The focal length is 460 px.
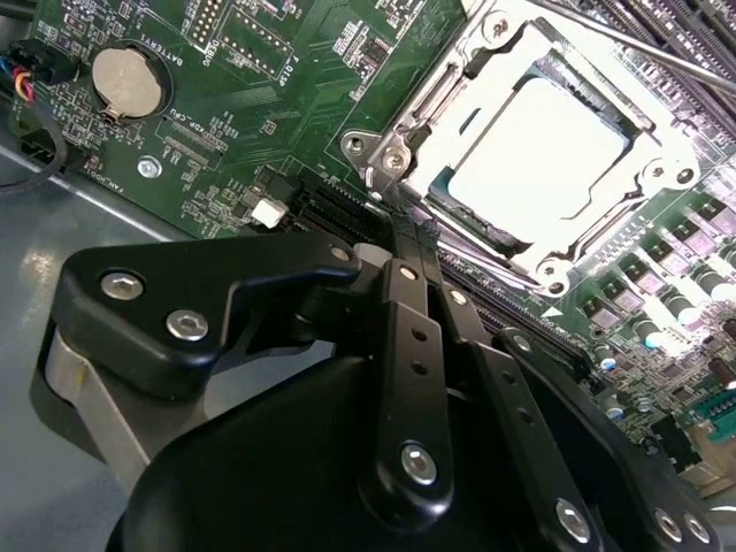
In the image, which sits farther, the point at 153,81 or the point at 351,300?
the point at 153,81

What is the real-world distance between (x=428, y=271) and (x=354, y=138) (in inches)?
2.00

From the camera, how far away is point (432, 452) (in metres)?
0.066

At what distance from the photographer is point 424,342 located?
9.1 cm

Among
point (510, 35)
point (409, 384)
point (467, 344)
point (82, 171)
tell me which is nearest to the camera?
point (409, 384)

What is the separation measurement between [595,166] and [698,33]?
42mm

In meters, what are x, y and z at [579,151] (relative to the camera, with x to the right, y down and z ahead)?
(0.065, -0.037, 0.138)

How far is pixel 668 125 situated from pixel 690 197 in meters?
0.030

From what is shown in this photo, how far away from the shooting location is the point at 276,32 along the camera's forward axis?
0.427 feet

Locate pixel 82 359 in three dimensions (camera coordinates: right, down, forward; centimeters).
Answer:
(-4.5, 1.3, 7.1)

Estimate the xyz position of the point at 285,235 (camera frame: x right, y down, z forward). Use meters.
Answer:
(-0.019, -0.009, 0.110)

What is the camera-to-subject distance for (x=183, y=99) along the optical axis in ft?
0.462

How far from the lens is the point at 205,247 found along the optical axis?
92mm

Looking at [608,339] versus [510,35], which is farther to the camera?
[608,339]

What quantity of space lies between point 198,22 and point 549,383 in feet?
0.443

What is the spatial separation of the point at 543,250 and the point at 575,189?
0.077 ft

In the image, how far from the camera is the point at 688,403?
0.208 m

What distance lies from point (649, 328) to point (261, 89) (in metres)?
0.168

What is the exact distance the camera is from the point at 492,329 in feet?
0.595

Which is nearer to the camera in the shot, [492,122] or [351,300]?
[351,300]

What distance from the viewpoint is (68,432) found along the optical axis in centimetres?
8.0

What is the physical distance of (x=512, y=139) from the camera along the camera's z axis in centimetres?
13.7

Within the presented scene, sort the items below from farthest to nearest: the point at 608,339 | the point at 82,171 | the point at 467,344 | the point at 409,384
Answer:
the point at 608,339 → the point at 82,171 → the point at 467,344 → the point at 409,384
